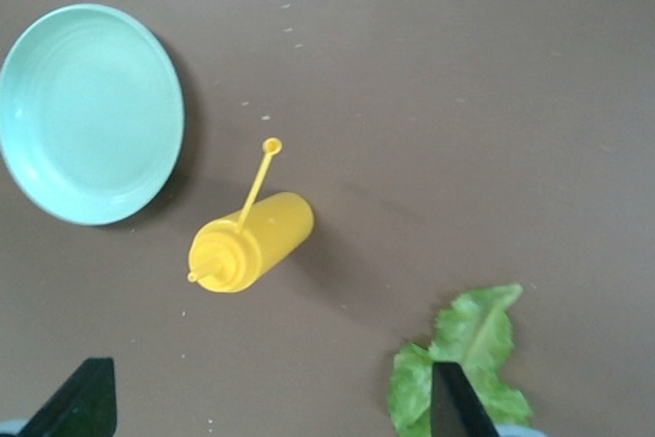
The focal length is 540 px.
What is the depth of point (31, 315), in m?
0.557
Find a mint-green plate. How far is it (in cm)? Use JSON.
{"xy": [89, 99], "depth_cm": 50.7}
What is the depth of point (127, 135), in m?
0.500
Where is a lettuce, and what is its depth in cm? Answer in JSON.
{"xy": [472, 336], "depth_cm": 43.2}
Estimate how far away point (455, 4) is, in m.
0.419
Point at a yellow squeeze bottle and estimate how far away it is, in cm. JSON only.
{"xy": [244, 244], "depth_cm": 33.0}
